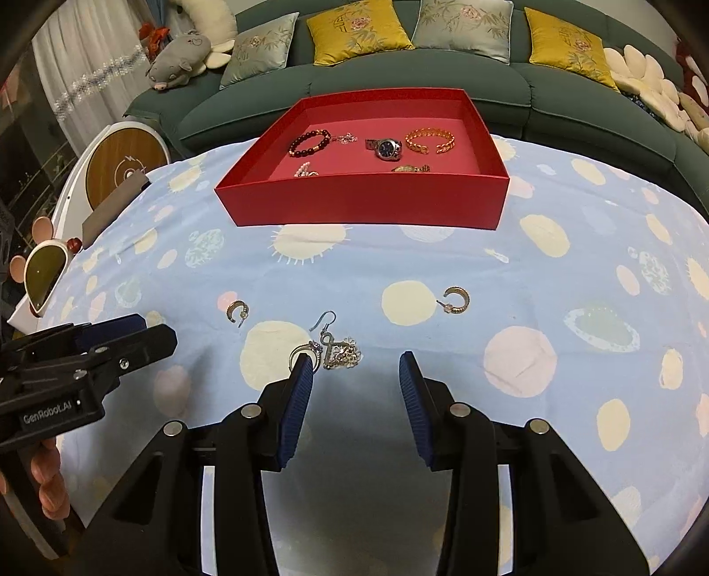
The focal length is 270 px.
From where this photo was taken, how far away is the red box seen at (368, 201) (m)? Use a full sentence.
The range from the camera to the red box seen at (368, 201) is 0.197 m.
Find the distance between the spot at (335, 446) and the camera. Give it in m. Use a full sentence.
The range from the camera to the spot at (335, 446) is 0.127 m.
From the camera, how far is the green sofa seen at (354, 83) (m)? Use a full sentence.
In camera coordinates, the green sofa seen at (354, 83) has a depth of 0.675 m.
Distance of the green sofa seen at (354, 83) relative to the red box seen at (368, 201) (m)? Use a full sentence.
distance from the red box seen at (368, 201) to the green sofa seen at (354, 83) is roughly 0.744 m
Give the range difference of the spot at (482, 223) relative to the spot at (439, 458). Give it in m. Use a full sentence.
The offset in depth of the spot at (482, 223) relative to the spot at (439, 458) is 0.124 m.
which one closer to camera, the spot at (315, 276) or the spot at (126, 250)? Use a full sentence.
From the camera's viewpoint, the closer of the spot at (315, 276) and the spot at (126, 250) is the spot at (315, 276).
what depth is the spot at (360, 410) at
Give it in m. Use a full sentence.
Along the camera's viewing axis, the spot at (360, 410) is 0.137 m out.
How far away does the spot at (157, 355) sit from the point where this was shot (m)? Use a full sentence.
The range from the camera to the spot at (157, 355) is 0.115 m.
